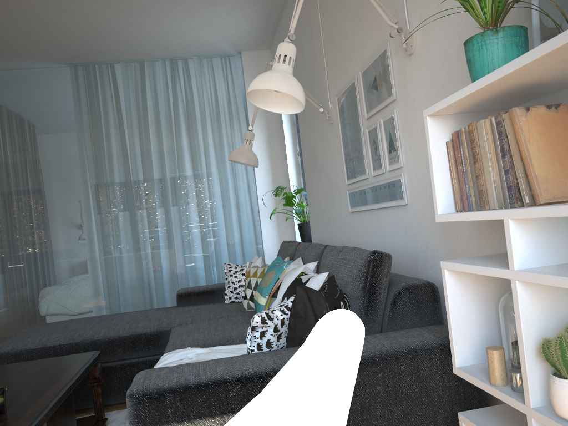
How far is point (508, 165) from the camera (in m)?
1.04
